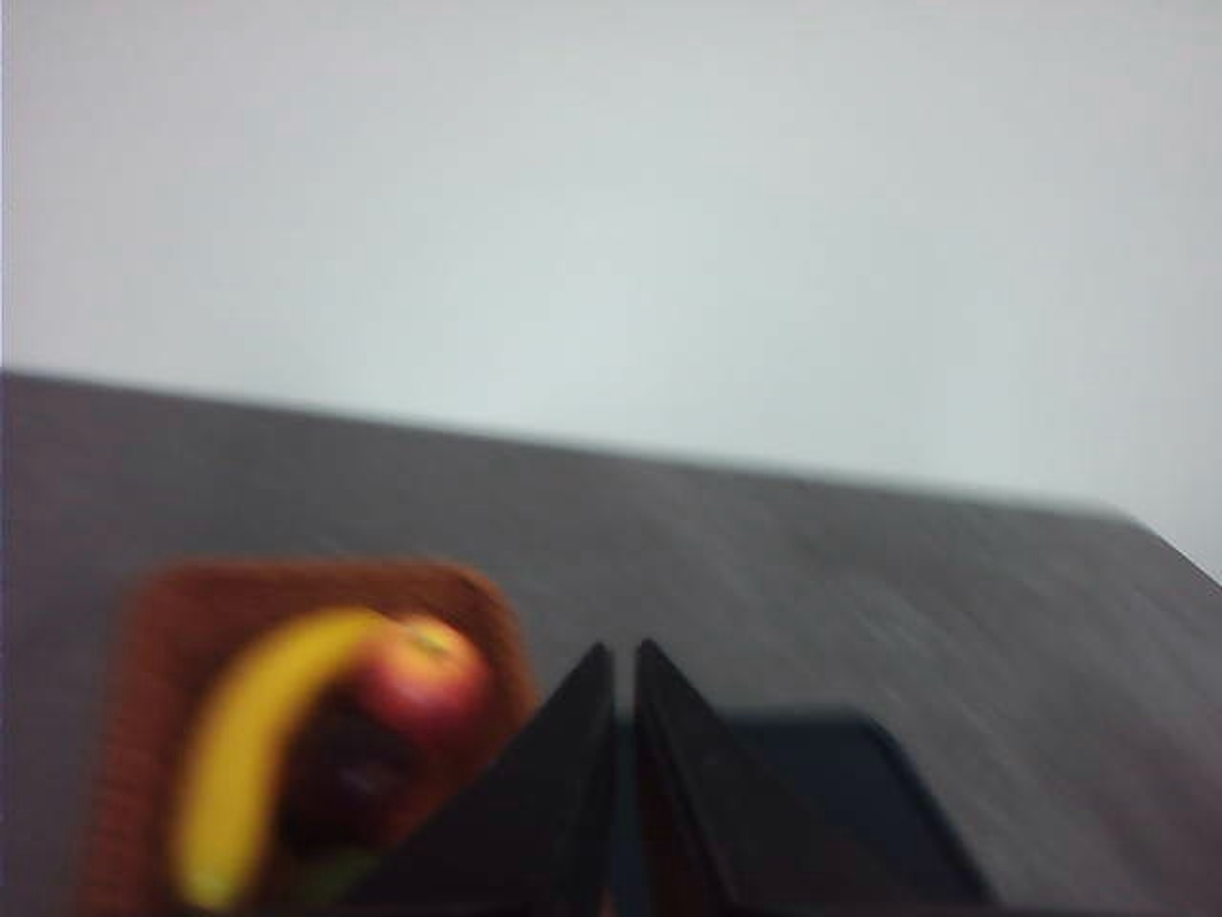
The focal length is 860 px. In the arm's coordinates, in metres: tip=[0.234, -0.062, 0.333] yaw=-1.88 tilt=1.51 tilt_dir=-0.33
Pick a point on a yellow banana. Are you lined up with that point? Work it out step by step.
Yellow banana: at (251, 747)
Spot straight below the gripper: below the picture
Error right in the picture ≈ -0.110 m
Error up in the picture ≈ 0.209 m
Picture right, in the arm's axes = (cos(yaw), sin(yaw)) = (cos(-1.88), sin(-1.88)) = (-0.304, -0.953)
Picture up, in the arm's axes = (-sin(yaw), cos(yaw)) = (0.953, -0.304)
Move = error right × picture right + error up × picture up = -0.110 × (-0.304, -0.953) + 0.209 × (0.953, -0.304) = (0.233, 0.041) m
Goal = tip + move = (0.234, -0.062) + (0.233, 0.041) = (0.467, -0.021) m
Length of the move = √(0.233² + 0.041²) = 0.237 m
Lined up (within 0.02 m)? 0.237 ≥ 0.02, so no
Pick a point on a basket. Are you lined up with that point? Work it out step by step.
Basket: at (174, 612)
Spot straight below the gripper: below the picture
Error right in the picture ≈ -0.179 m
Error up in the picture ≈ 0.284 m
Picture right, in the arm's axes = (cos(yaw), sin(yaw)) = (cos(-1.88), sin(-1.88)) = (-0.304, -0.953)
Picture up, in the arm's axes = (-sin(yaw), cos(yaw)) = (0.953, -0.304)
Move = error right × picture right + error up × picture up = -0.179 × (-0.304, -0.953) + 0.284 × (0.953, -0.304) = (0.325, 0.084) m
Goal = tip + move = (0.234, -0.062) + (0.325, 0.084) = (0.559, 0.022) m
Length of the move = √(0.325² + 0.084²) = 0.336 m
Lined up (within 0.02 m)? 0.336 ≥ 0.02, so no
